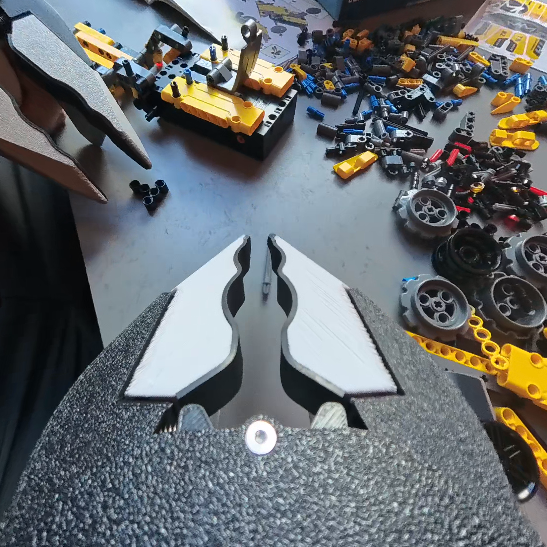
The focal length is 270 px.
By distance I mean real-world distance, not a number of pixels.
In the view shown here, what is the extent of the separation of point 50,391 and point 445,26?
49.7cm

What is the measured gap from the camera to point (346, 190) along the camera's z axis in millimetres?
202

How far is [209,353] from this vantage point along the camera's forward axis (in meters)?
0.073

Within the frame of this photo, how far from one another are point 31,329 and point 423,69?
1.375 ft

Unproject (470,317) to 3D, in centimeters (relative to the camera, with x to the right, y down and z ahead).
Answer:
(11.1, 2.5, 15.6)

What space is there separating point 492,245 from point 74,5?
18.06 inches

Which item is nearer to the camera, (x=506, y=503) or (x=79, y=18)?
(x=506, y=503)

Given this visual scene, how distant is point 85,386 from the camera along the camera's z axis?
0.208 ft

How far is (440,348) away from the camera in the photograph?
15.7cm

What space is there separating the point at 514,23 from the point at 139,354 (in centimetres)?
46.9

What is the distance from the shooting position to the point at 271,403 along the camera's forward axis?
147mm

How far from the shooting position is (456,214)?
17.9 cm

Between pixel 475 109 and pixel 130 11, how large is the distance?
0.364 metres

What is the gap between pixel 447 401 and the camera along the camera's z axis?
64 mm

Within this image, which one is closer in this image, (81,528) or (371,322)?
(81,528)

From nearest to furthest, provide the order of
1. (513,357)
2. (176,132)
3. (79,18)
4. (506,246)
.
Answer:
(513,357) < (506,246) < (176,132) < (79,18)

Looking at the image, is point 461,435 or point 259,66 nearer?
point 461,435

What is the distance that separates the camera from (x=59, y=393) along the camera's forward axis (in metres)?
0.212

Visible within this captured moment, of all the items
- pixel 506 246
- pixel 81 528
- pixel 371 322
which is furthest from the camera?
pixel 506 246

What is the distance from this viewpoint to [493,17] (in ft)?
0.967

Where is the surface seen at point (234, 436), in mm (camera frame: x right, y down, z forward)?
(-8, 31, 52)

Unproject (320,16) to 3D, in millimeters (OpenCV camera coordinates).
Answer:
(50, -277, 282)

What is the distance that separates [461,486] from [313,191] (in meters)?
0.180
